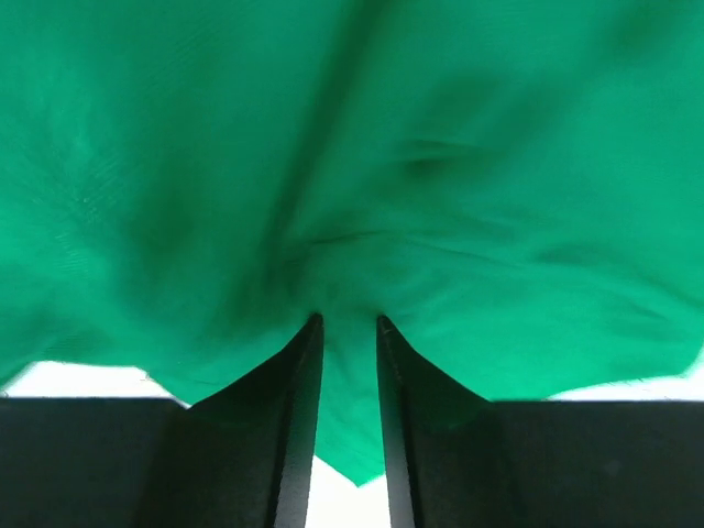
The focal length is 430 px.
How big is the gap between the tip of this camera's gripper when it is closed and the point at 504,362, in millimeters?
65

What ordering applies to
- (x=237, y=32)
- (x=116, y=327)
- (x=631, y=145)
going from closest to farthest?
(x=237, y=32) < (x=631, y=145) < (x=116, y=327)

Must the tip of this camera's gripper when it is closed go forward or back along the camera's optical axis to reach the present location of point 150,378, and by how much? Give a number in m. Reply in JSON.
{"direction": "forward", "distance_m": 0.020}

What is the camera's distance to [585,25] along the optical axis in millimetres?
93

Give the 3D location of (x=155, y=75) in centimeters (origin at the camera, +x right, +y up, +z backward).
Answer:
(-4.4, 4.3, -9.5)

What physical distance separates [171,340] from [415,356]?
3.34 inches

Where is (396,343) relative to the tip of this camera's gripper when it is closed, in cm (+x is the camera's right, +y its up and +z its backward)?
(1.3, -0.1, 3.5)

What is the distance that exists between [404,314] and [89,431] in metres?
0.119

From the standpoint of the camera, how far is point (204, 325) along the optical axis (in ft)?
0.463

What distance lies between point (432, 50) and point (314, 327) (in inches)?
3.15

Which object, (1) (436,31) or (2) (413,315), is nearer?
(1) (436,31)

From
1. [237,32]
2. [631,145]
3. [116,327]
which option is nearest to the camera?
[237,32]

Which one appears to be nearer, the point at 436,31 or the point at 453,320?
the point at 436,31

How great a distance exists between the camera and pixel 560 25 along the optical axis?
9.3 centimetres

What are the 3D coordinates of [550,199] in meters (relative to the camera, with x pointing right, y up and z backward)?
(0.055, 0.019, -0.119)

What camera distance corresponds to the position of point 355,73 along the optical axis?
97 millimetres

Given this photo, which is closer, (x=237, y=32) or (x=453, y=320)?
(x=237, y=32)

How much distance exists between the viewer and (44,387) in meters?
0.170

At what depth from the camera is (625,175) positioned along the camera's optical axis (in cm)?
11.6

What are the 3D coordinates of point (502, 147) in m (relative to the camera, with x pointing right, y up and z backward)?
(0.038, 0.031, -0.110)

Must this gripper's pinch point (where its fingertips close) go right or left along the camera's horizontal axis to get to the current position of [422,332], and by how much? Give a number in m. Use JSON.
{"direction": "right", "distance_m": 0.026}

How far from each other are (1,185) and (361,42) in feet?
0.310

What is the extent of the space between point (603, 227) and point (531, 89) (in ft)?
0.160

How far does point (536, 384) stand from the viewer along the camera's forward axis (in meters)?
0.176

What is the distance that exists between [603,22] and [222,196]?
0.321 feet

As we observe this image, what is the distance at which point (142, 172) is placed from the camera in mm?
109

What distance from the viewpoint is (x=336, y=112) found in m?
0.103
